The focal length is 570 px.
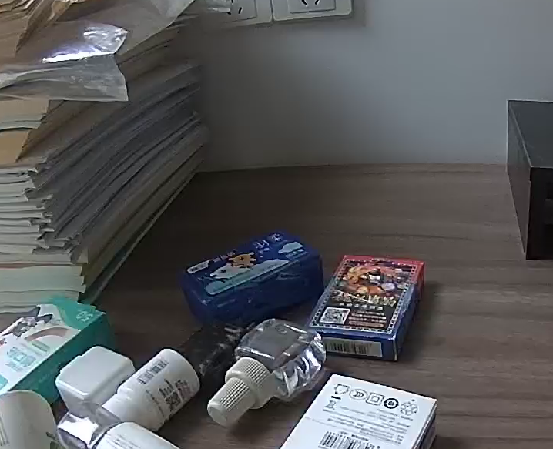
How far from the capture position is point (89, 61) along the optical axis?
340mm

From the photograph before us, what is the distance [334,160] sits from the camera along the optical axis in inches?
25.84

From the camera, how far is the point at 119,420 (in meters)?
0.270

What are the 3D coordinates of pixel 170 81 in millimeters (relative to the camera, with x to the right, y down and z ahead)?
(-111, -150, 579)

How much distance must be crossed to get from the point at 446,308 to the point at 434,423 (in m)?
0.108

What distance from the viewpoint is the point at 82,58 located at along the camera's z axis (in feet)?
1.118

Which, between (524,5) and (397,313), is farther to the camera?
(524,5)

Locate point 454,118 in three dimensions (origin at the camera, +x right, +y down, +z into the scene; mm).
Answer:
(185, -120, 595)

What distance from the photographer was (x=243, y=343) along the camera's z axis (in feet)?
1.081

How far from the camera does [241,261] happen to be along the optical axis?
409 mm

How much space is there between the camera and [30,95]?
1.216 ft

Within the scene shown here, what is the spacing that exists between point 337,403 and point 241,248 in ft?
0.583

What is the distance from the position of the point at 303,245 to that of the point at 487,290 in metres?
0.135

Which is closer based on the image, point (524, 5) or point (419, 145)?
point (524, 5)

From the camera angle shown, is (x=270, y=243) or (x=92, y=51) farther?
(x=270, y=243)

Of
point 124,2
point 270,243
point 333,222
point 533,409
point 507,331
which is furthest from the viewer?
point 333,222

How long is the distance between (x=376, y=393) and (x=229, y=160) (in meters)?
0.461

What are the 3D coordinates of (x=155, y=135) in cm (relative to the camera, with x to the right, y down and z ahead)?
(-12.2, -9.2, 57.1)

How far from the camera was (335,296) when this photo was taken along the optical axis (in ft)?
1.218

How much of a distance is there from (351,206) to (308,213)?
4.1cm

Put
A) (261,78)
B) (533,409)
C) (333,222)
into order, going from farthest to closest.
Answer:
(261,78) > (333,222) > (533,409)

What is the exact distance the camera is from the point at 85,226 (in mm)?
440

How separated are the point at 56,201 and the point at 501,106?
0.441 metres
